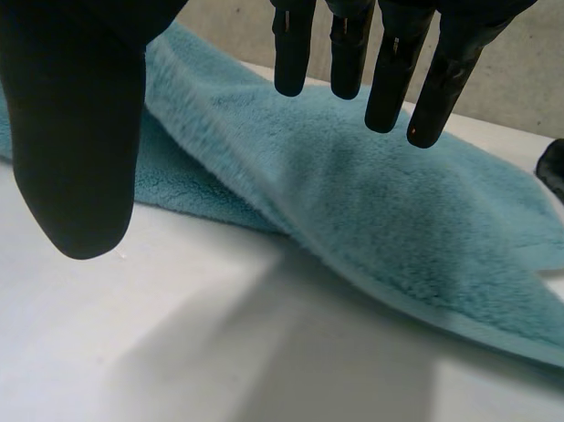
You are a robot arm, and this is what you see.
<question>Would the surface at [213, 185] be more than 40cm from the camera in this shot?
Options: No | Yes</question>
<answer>No</answer>
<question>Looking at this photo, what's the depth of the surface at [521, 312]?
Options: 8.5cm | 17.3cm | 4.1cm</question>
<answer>17.3cm</answer>
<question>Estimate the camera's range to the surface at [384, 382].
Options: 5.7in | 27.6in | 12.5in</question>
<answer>5.7in</answer>
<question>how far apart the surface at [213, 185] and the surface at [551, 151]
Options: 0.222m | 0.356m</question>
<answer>0.356m</answer>
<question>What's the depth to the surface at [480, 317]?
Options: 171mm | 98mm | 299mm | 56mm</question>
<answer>171mm</answer>
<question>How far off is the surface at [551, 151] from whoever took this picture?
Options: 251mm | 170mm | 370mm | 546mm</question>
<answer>370mm</answer>
